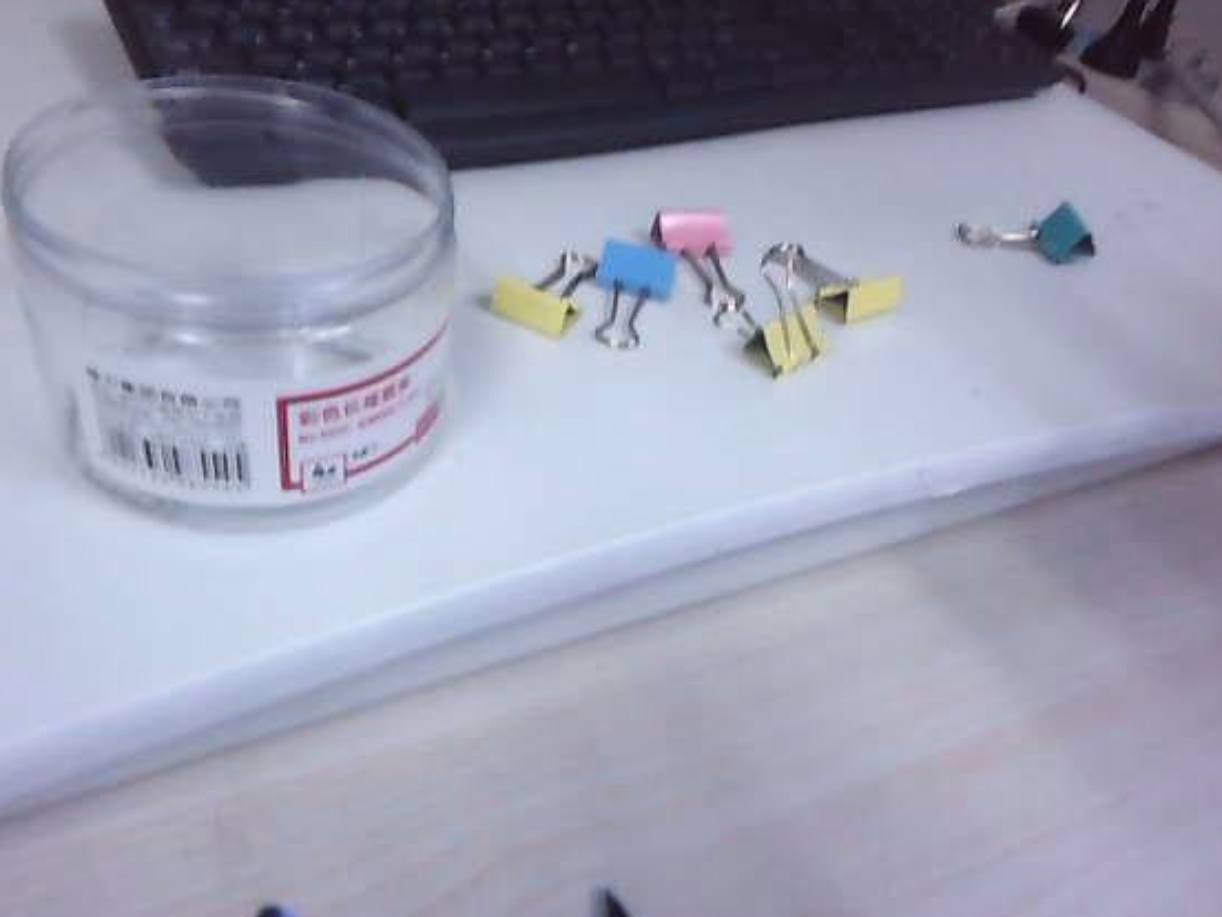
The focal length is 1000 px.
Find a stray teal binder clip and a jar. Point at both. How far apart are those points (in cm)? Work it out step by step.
Stray teal binder clip: pixel (1063, 235), depth: about 39.6 cm
Jar: pixel (173, 191), depth: about 24.0 cm
Gap across the image: about 29.3 cm
Depth gap = 39.6 - 24.0 = 15.6 cm
Distance = sqrt(gap across the image^2 + depth gap^2) = sqrt(29.3^2 + 15.6^2) = 33.2 cm
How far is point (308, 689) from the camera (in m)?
0.225
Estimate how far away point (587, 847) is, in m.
0.253
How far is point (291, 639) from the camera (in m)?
0.220
